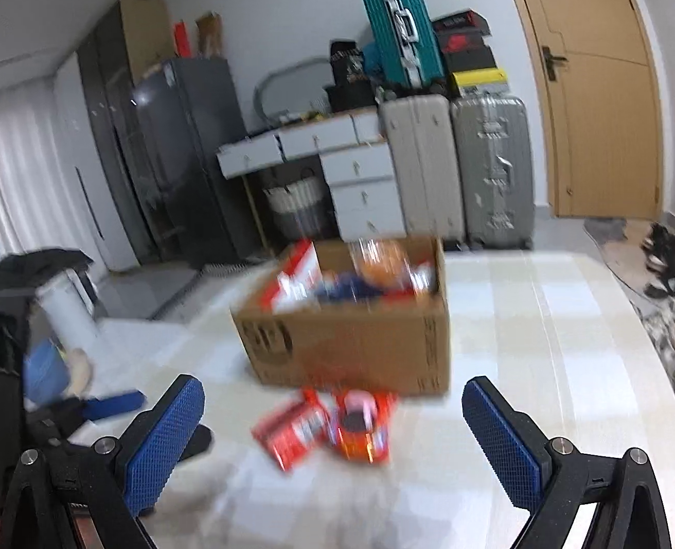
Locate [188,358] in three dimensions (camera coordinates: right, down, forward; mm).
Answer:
(-241, 133, 459)

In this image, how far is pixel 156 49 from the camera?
180.1cm

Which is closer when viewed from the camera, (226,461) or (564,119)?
(226,461)

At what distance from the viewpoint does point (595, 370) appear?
0.214 meters

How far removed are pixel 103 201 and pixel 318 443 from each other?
3258 millimetres

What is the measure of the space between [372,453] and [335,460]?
3.9cm

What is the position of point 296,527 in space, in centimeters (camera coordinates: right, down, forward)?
(-3.0, 18.8, 17.9)

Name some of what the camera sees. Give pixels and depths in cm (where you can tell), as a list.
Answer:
- door (590, 89)
- cardboard box (349, 342): 24.8 cm
- flat red snack pack (292, 429): 22.7 cm
- checked table (549, 326): 28.3 cm
- rounder red-orange pack (362, 438): 20.9 cm
- dark fridge (184, 156): 186.8 cm

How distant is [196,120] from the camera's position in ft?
5.778

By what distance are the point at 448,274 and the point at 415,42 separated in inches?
55.33

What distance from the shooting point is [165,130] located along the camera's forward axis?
181.2 centimetres

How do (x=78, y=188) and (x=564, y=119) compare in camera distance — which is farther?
(x=78, y=188)

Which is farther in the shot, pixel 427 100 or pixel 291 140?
pixel 291 140

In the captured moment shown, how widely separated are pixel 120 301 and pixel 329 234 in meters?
1.808

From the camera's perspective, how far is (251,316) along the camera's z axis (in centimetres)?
27.3

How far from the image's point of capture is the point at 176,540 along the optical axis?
186mm

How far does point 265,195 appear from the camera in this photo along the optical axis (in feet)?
6.745

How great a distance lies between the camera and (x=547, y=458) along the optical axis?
0.057 metres
